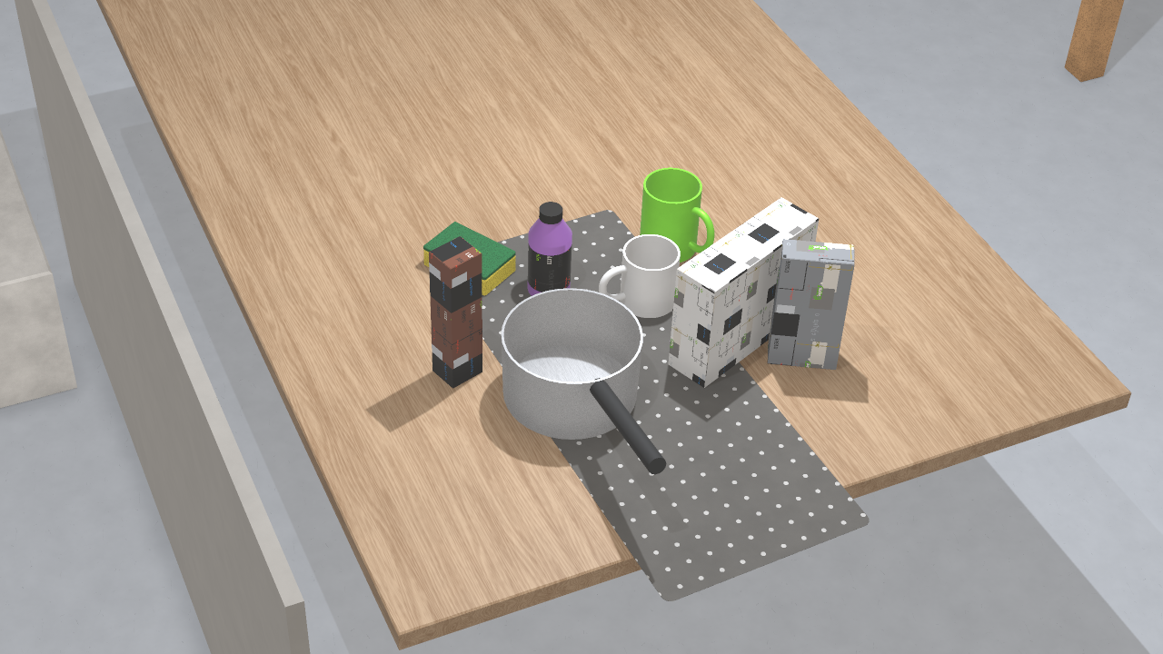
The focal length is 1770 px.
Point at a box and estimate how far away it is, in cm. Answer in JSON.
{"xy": [810, 303], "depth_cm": 215.9}
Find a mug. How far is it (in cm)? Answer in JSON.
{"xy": [646, 275], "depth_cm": 224.2}
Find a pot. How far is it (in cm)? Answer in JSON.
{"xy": [575, 353], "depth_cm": 222.9}
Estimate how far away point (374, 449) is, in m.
2.101
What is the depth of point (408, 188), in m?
2.476
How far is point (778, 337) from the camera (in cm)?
220.1
